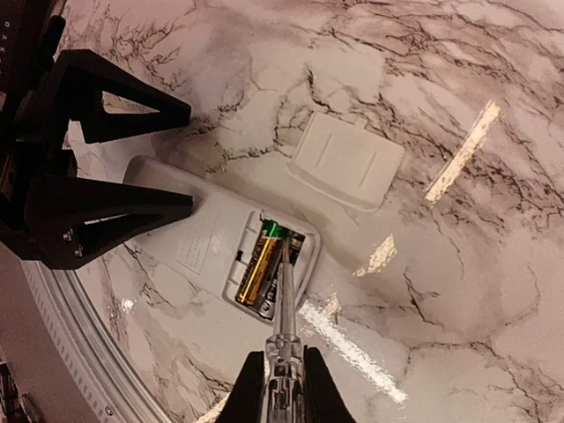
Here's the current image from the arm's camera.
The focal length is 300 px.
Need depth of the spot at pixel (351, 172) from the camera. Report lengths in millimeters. 137
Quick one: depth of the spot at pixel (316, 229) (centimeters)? 14.5
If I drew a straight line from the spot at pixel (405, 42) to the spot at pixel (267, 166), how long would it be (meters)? 0.097
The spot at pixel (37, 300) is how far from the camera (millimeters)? 295
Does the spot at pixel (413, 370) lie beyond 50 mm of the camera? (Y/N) Y
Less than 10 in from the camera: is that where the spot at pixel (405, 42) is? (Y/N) Y
